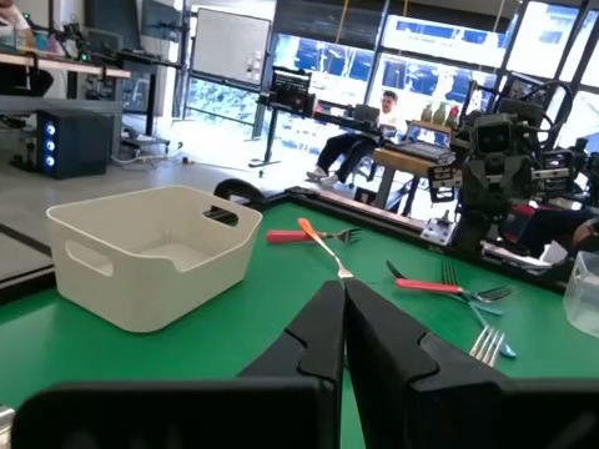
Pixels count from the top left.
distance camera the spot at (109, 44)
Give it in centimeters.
About 351.7 centimeters.
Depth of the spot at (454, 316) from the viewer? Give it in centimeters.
About 51.4 centimeters.
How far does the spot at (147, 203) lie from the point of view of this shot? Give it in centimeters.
About 48.1 centimeters.
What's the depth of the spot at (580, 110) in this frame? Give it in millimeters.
About 3755 millimeters.
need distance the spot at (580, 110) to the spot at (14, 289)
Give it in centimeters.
About 461.7 centimeters.
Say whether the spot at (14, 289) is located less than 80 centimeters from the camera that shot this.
Yes.
